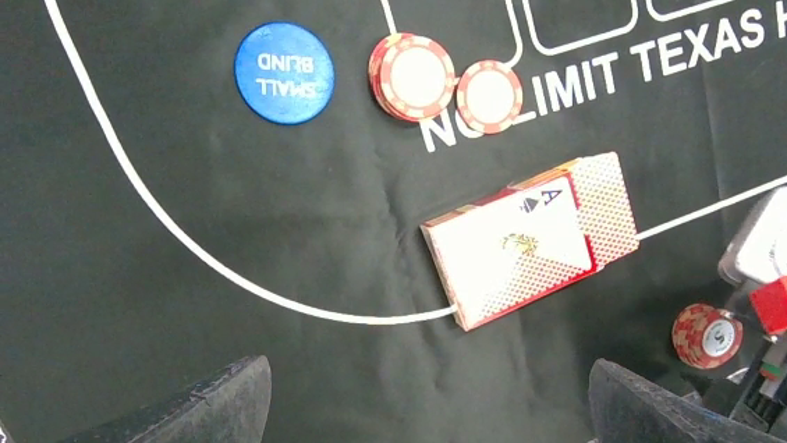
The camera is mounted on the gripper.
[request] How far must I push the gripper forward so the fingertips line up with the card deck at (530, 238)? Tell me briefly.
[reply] About 15.1 cm, forward only.
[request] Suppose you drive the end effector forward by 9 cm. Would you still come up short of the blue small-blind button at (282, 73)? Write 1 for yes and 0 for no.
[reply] 1
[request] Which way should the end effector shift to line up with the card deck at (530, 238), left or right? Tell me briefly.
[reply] Should be right.
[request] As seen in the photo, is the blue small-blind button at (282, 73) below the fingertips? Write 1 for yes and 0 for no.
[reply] 0.
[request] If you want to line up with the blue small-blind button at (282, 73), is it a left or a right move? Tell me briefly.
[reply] Left for the blue small-blind button at (282, 73).
